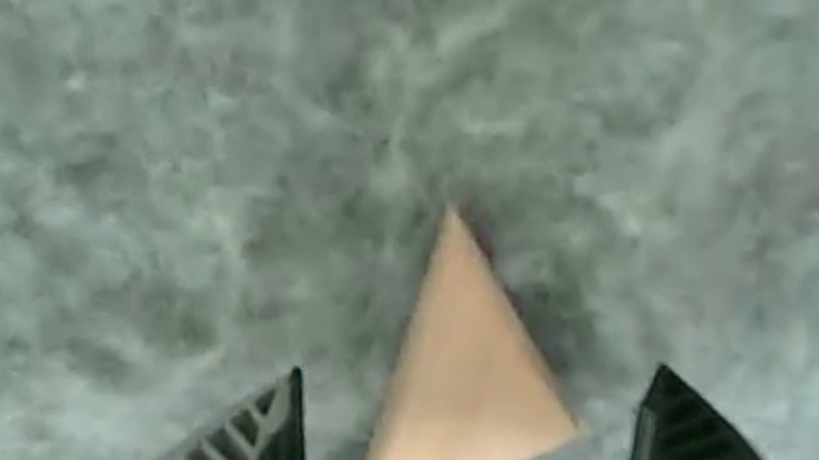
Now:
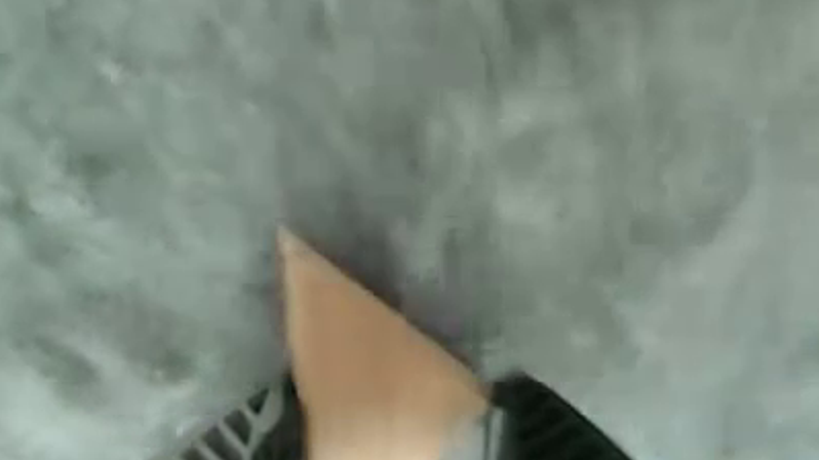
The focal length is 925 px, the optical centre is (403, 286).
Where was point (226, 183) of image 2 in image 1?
[203, 160]
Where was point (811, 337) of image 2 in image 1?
[814, 189]
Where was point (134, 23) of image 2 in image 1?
[82, 27]
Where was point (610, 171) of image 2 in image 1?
[566, 65]
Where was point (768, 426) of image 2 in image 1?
[793, 289]
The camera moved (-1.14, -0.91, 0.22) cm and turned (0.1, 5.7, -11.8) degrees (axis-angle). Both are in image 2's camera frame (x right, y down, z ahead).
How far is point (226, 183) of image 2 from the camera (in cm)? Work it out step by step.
Match in image 1: (203, 160)
Lens distortion: small
Without the rotation = (203, 160) rotated by (-0.1, -5.7, 11.8) degrees = (136, 110)
Disparity in x = 136 - 226 = -90 px
Pixels from centre = 136 - 403 = -267 px
Depth = (focal length * move right - pixels from centre * move ahead) / disparity = (925 * (-1.14) - (-267) * 0.22) / (-90) = (-1054.5 - (-58.74)) / (-90) = -995.76 / (-90) = 11.1 cm
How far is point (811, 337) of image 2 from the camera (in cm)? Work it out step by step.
Match in image 1: (814, 189)
Lens distortion: small
Without the rotation = (814, 189) rotated by (-0.1, -5.7, 11.8) degrees = (719, 268)
Disparity in x = 719 - 811 = -92 px
Pixels from centre = 719 - 403 = 316 px
Depth = (focal length * move right - pixels from centre * move ahead) / disparity = (925 * (-1.14) - 316 * 0.22) / (-92) = (-1054.5 - 69.52) / (-92) = -1124.02 / (-92) = 12.2 cm
